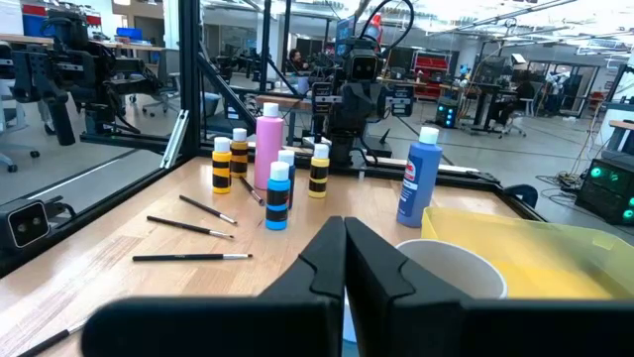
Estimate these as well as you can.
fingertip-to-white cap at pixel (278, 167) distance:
360 mm.
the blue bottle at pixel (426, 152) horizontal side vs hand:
Right.
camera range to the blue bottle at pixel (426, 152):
499 mm.
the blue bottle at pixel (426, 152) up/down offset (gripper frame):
Down 85 mm.
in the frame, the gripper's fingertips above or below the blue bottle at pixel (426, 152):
Below.
